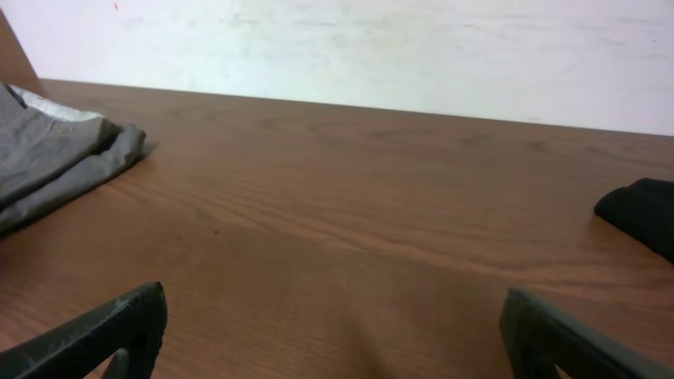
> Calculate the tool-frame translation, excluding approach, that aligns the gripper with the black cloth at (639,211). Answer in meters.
0.30 m to the right; 0.09 m down
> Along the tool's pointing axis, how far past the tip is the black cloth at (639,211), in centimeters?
22 cm
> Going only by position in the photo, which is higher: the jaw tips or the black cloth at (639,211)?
the black cloth at (639,211)
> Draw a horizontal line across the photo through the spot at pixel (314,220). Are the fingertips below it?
yes
